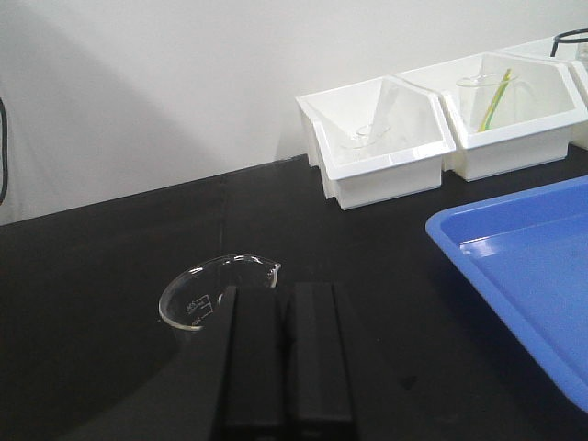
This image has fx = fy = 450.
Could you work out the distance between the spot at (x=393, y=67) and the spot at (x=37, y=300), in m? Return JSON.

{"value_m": 0.634}

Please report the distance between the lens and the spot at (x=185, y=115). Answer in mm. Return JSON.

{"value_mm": 772}

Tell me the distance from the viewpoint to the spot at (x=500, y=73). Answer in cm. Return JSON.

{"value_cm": 66.4}

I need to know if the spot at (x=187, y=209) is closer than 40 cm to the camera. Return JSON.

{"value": false}

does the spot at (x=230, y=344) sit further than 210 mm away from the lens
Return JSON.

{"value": false}

